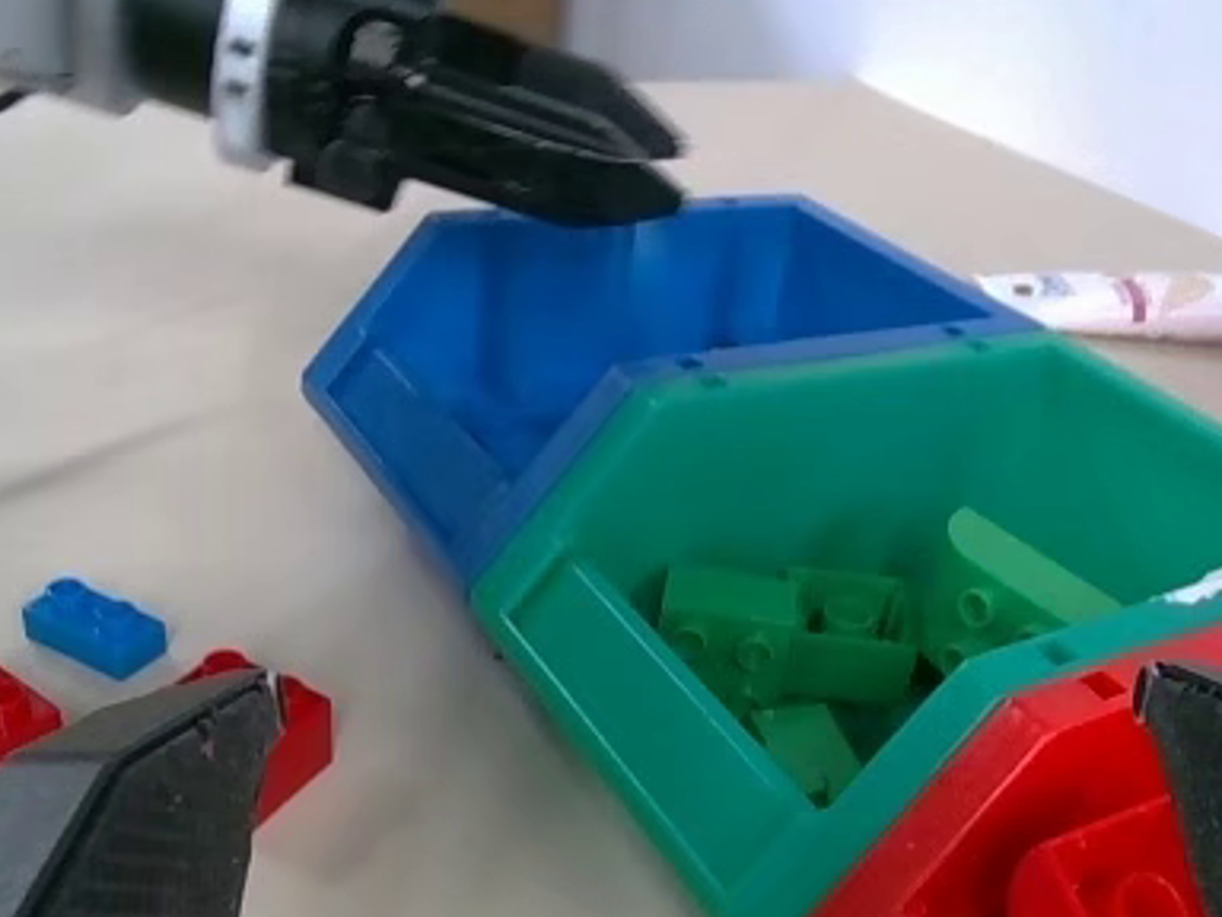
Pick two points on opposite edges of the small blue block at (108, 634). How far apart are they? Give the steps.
Actual size: about 3.4 cm
Edges: (31, 599), (156, 656)
Apparent size = sqrt((156 - 31)^2 + (656 - 599)^2) = 137 px
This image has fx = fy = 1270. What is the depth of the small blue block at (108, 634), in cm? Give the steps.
Depth = focal length * actual size / apparent size = 1270 * 3.4 / 137 = 31.5 cm
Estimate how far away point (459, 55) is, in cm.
30.5
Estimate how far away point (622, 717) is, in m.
0.253
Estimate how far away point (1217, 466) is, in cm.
29.8
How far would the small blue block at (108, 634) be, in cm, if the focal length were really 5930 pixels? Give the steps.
Depth = focal length * actual size / apparent size = 5930 * 3.4 / 137 = 147.2 cm
